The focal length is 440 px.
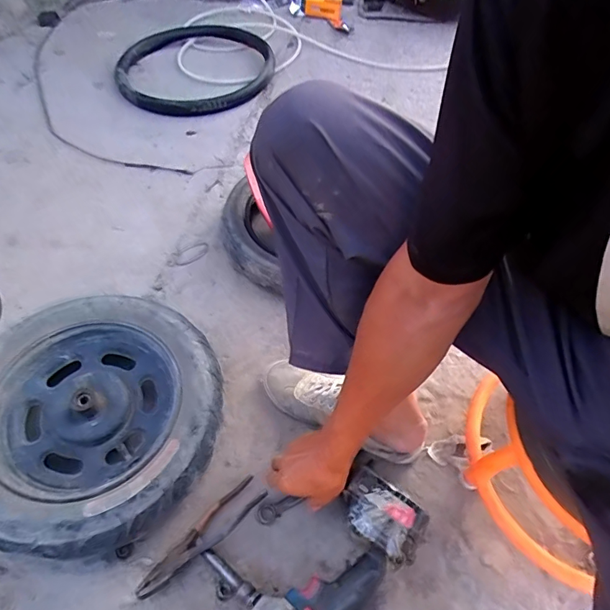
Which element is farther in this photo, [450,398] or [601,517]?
[450,398]

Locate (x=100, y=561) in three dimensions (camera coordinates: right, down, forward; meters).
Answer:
(-0.275, 0.344, 0.593)

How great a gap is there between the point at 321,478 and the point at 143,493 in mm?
233

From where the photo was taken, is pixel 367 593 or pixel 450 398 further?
pixel 450 398

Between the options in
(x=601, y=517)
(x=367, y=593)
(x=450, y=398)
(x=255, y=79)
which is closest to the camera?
(x=601, y=517)

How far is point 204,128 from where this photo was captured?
116.1 centimetres

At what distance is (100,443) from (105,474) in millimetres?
45

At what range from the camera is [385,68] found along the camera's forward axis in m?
1.369

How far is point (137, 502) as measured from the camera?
0.566 meters

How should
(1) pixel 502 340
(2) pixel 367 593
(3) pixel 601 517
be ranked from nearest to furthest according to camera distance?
(3) pixel 601 517 < (1) pixel 502 340 < (2) pixel 367 593

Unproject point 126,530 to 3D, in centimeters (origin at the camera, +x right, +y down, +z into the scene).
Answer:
(-22.7, 28.7, 56.1)

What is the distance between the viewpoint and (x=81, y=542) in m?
0.540

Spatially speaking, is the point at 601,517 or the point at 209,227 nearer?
the point at 601,517

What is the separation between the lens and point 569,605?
57.7 centimetres

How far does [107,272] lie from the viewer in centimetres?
88.8

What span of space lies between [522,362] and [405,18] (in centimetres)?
164.3

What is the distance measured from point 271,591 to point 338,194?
520 mm

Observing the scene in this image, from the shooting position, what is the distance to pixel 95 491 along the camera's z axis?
577 millimetres

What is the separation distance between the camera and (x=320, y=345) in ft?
1.874

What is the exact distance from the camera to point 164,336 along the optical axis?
69.2 centimetres

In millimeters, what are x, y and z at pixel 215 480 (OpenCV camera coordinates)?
(-134, 262, 660)

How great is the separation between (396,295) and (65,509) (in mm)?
493

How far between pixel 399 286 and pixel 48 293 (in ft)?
2.520
